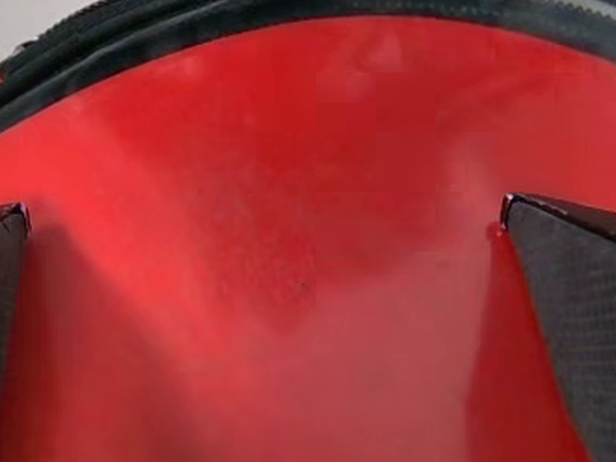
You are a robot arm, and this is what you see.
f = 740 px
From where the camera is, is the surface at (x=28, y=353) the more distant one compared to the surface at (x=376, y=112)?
Nope.
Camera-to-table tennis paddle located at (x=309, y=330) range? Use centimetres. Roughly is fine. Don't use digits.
Ten centimetres.
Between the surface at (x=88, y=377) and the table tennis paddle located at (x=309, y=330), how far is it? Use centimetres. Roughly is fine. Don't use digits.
Three centimetres.
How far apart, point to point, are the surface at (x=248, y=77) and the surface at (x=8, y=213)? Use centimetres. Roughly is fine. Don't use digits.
Four centimetres.
